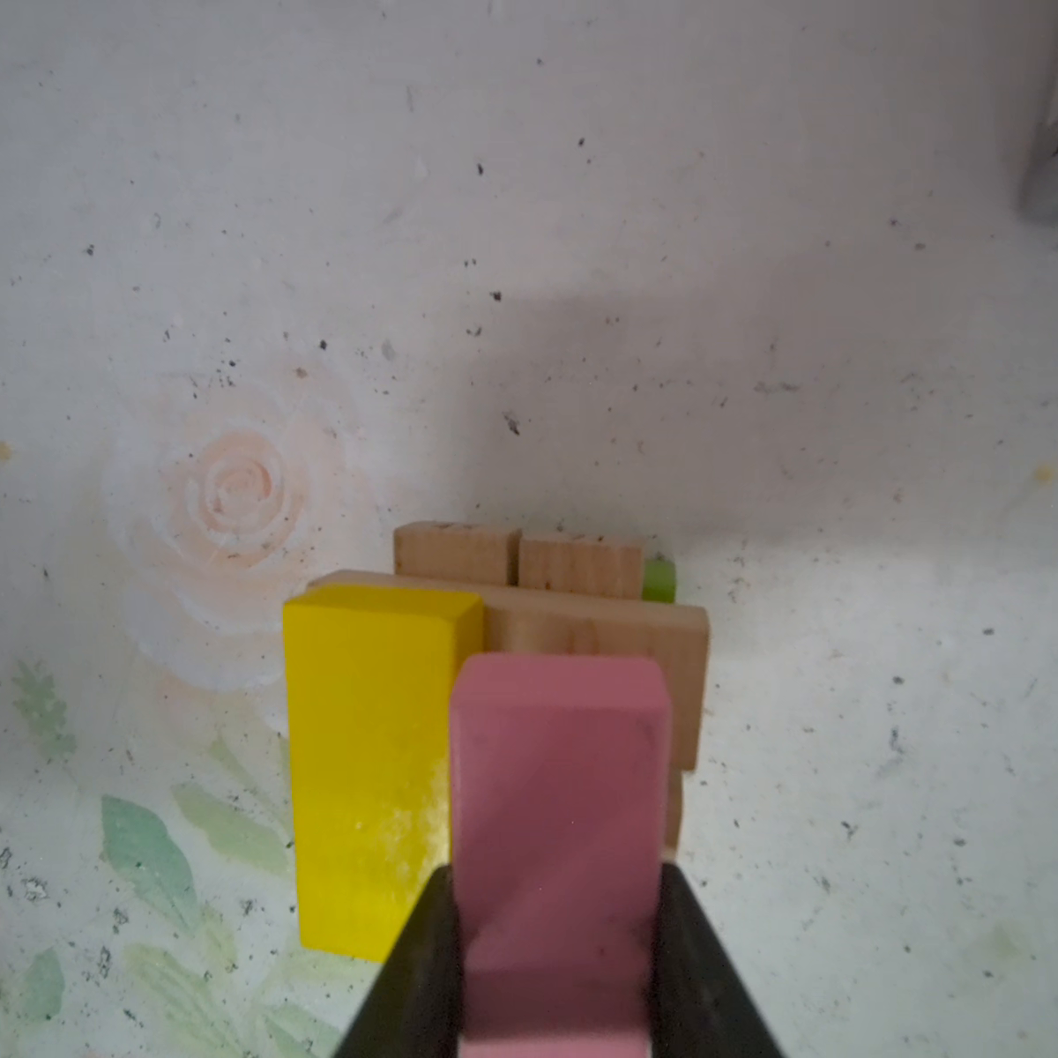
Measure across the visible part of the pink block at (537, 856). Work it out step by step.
Physical span ~ 2.7 cm
Edges: (452, 856), (659, 856)
Span in the image = 659 - 452 = 207 px
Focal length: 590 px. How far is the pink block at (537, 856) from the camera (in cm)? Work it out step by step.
Depth = focal length * physical span / span in the image = 590 * 2.7 / 207 = 7.7 cm
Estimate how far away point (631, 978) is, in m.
0.082
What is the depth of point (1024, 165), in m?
0.128
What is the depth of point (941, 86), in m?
0.129
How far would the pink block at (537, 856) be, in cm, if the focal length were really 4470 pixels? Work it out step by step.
Depth = focal length * physical span / span in the image = 4470 * 2.7 / 207 = 58.3 cm
